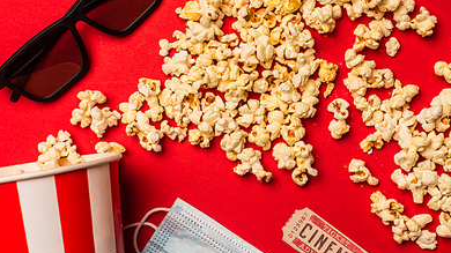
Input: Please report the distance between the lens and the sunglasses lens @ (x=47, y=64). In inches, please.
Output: 14.3 inches
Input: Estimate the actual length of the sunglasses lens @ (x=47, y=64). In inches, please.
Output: 2.1 inches
